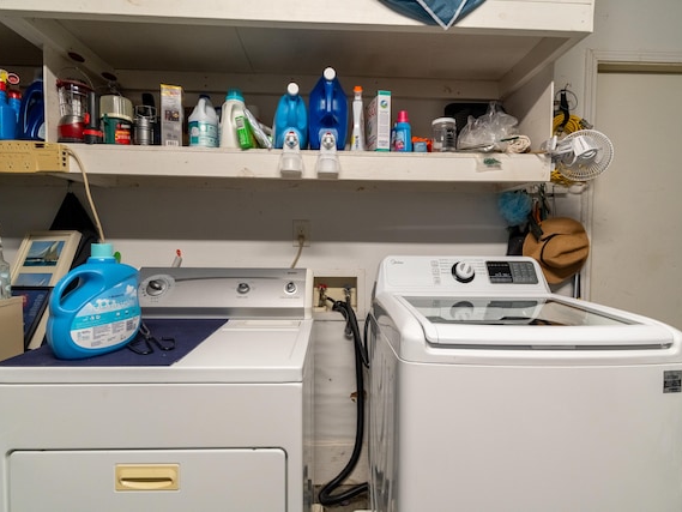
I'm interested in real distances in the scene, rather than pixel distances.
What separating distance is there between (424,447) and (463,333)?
0.88ft

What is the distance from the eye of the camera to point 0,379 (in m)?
0.77

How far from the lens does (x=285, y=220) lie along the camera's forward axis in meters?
1.60

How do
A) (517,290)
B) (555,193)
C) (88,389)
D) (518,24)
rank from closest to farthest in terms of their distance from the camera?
(88,389)
(518,24)
(517,290)
(555,193)

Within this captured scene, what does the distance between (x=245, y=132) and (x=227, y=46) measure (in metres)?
0.38

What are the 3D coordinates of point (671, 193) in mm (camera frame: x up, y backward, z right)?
(303, -1756, 1607)

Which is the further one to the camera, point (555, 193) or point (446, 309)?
point (555, 193)

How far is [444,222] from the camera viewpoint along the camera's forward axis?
1.64 meters

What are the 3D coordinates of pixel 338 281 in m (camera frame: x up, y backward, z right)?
(-0.11, -1.62, -0.01)

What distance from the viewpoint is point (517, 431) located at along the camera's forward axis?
0.80m

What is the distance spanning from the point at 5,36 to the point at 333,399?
1.88m

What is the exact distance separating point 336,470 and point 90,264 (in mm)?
1315

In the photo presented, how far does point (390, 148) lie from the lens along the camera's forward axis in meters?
1.27

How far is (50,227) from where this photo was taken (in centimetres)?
152

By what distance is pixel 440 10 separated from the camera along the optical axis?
102 cm

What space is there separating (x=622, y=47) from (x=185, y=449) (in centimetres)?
233

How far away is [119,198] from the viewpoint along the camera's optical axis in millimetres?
1570

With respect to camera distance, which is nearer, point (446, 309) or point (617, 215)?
point (446, 309)

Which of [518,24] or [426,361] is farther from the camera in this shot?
[518,24]

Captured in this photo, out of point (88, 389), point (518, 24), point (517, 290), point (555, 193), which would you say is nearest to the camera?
point (88, 389)

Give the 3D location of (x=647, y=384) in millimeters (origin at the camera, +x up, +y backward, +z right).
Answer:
(-287, -809, 687)

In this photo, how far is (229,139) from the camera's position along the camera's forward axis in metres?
1.25

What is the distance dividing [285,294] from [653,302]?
1793 millimetres
